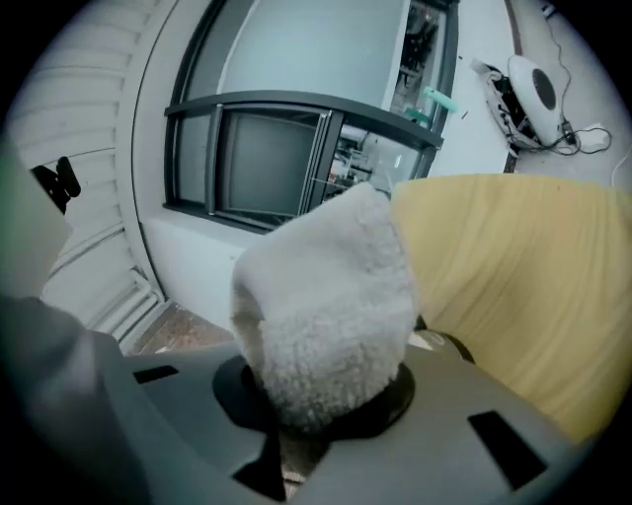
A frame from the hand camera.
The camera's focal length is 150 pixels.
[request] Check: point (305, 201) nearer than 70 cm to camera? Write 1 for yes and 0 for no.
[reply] 0
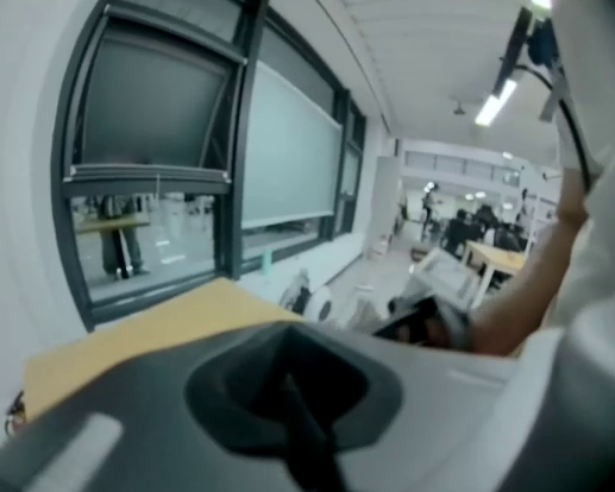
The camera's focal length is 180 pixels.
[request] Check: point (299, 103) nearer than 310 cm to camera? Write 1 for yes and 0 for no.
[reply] 1
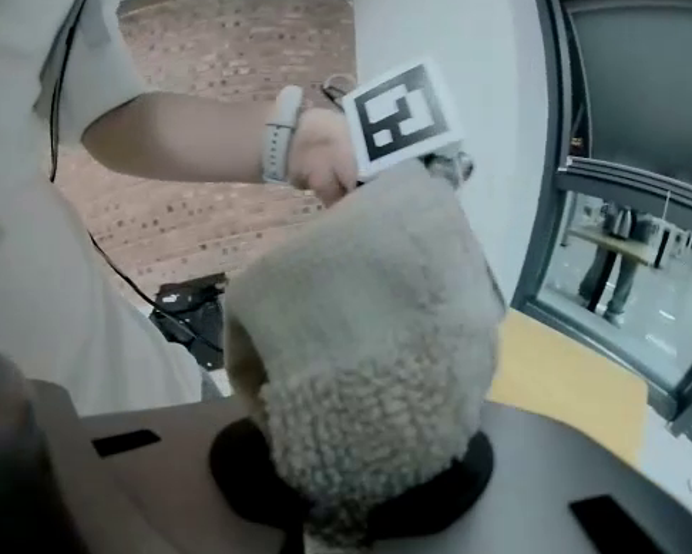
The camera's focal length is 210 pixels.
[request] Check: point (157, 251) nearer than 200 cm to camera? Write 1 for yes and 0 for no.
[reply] 1
